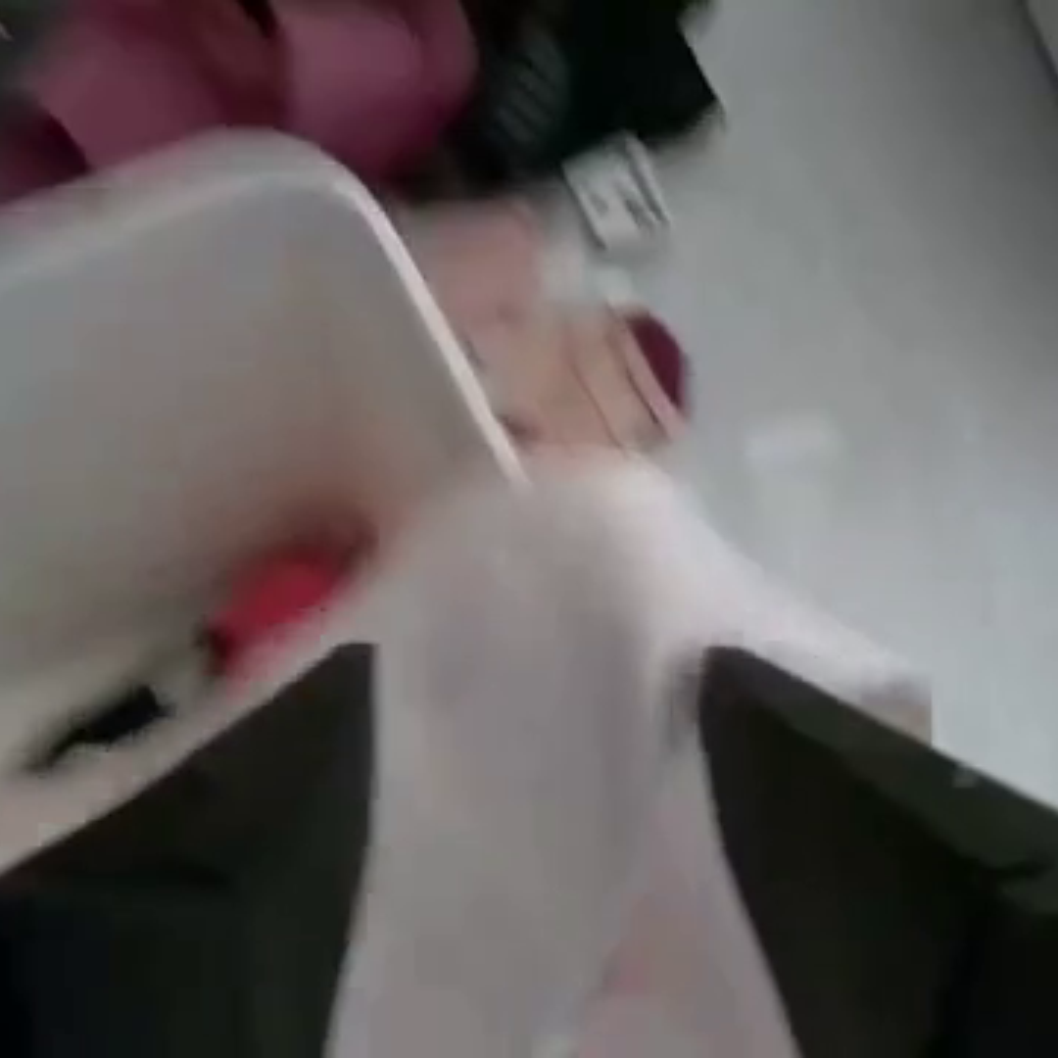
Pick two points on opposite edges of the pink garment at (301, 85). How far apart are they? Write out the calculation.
Physical span ~ 14.7 cm
Endpoints: (26, 100), (472, 76)
Apparent span = sqrt((472 - 26)**2 + (100 - 76)**2) = 447 px
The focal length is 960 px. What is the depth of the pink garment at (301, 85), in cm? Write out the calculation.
Depth = focal length * physical span / apparent span = 960 * 14.7 / 447 = 31.6 cm
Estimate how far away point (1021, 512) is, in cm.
38.8
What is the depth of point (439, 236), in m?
0.389
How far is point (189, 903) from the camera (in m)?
0.054
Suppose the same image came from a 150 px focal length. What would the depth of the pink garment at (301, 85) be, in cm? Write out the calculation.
Depth = focal length * physical span / apparent span = 150 * 14.7 / 447 = 4.9 cm
